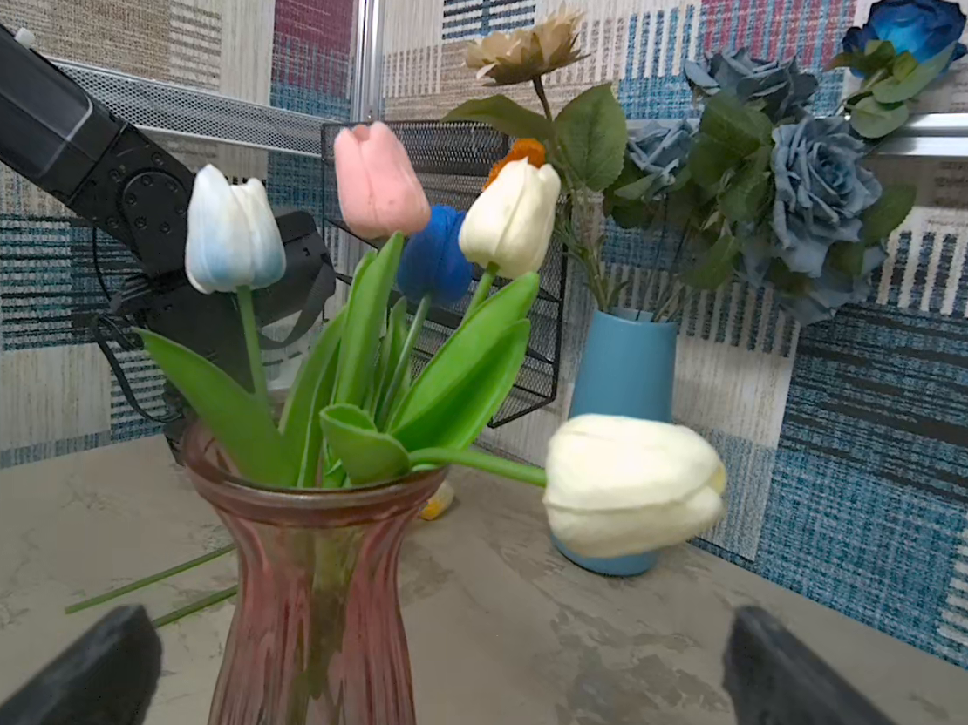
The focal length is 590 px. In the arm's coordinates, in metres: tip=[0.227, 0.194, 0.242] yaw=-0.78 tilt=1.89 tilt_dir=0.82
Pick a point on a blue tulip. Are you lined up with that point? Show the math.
Blue tulip: pixel (432, 273)
Where the gripper would land if it went straight down: below the image
Gap right in the image ≈ -0.003 m
Gap up in the image ≈ 0.182 m
Image right, in the arm's axes = (cos(yaw), sin(yaw)) = (cos(-0.78), sin(-0.78)) = (0.711, -0.703)
Image up, in the arm's axes = (-sin(yaw), cos(yaw)) = (0.703, 0.711)
Move = gap right · image right + gap up · image up = -0.003 · (0.711, -0.703) + 0.182 · (0.703, 0.711) = (0.126, 0.132) m
New position = tip + move = (0.227, 0.194) + (0.126, 0.132) = (0.353, 0.326) m
Distance to move = √(0.126² + 0.132²) = 0.182 m
Lined up (within 0.02 m)? 0.182 ≥ 0.02, so no
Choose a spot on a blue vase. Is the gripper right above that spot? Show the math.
Blue vase: pixel (624, 382)
Where the gripper would land if it went straight down: below the image
Gap right in the image ≈ 0.170 m
Gap up in the image ≈ 0.399 m
Image right, in the arm's axes = (cos(yaw), sin(yaw)) = (cos(-0.78), sin(-0.78)) = (0.711, -0.703)
Image up, in the arm's axes = (-sin(yaw), cos(yaw)) = (0.703, 0.711)
Move = gap right · image right + gap up · image up = 0.170 · (0.711, -0.703) + 0.399 · (0.703, 0.711) = (0.401, 0.164) m
New position = tip + move = (0.227, 0.194) + (0.401, 0.164) = (0.628, 0.358) m
Distance to move = √(0.401² + 0.164²) = 0.433 m
Lined up (within 0.02 m)? 0.433 ≥ 0.02, so no
